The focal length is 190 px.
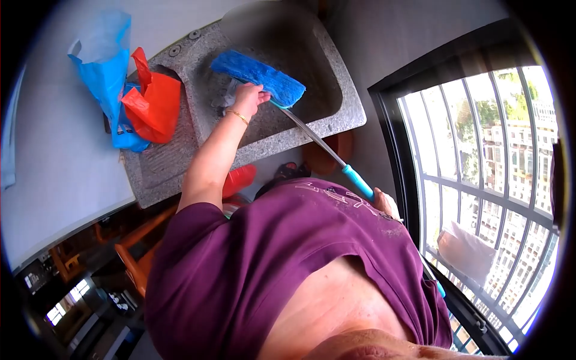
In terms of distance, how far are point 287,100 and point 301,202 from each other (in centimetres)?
36.9

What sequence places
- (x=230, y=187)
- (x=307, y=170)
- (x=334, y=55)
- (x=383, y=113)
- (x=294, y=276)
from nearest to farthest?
(x=294, y=276) → (x=334, y=55) → (x=383, y=113) → (x=230, y=187) → (x=307, y=170)

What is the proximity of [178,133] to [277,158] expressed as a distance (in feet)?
2.619

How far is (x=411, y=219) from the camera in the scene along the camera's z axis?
0.675 m

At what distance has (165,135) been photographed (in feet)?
1.608

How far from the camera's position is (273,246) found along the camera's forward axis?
17.0cm

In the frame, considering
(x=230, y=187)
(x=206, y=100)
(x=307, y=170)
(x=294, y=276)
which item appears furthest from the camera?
(x=307, y=170)

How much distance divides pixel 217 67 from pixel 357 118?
1.577 feet

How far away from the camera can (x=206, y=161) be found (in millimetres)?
318

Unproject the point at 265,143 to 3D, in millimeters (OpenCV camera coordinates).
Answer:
(-45, -120, 529)

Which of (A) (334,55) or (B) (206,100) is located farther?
(B) (206,100)

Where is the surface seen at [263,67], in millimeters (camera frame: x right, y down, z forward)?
(-56, -375, 504)

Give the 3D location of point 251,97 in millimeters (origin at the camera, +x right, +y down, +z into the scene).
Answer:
(-73, -214, 414)

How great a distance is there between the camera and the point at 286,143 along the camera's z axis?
0.529 m

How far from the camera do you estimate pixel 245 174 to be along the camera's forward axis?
3.521 ft

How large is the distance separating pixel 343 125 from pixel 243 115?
29.5 centimetres

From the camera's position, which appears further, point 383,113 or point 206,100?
point 206,100

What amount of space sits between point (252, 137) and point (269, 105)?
146 mm

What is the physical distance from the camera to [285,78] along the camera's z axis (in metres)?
0.495

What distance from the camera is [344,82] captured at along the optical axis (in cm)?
48.1

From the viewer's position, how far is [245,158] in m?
0.535

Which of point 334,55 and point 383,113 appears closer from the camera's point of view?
point 334,55

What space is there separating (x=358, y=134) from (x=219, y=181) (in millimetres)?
783
